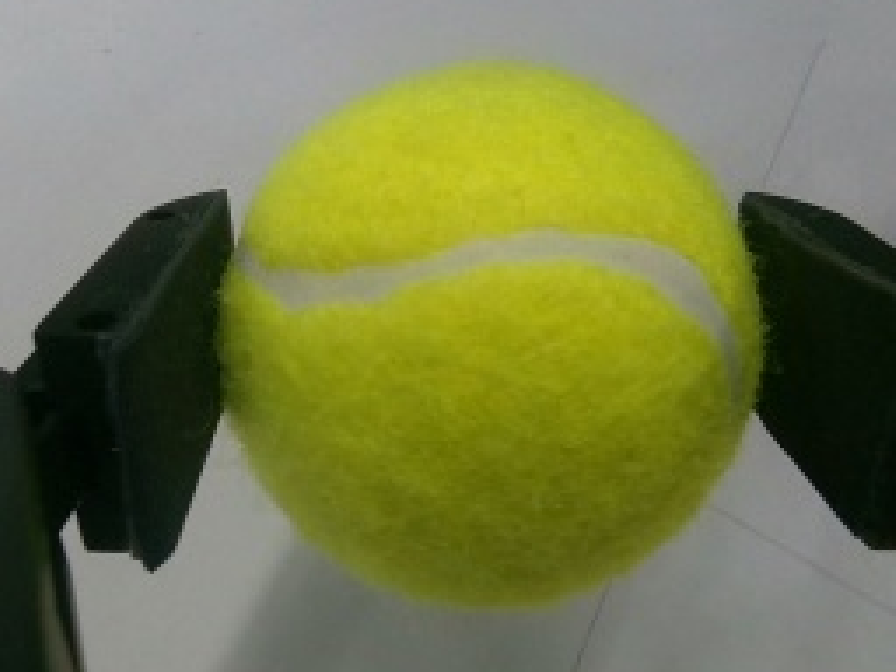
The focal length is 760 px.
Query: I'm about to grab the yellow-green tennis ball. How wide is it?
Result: 6.5cm.
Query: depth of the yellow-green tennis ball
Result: 7.9cm.
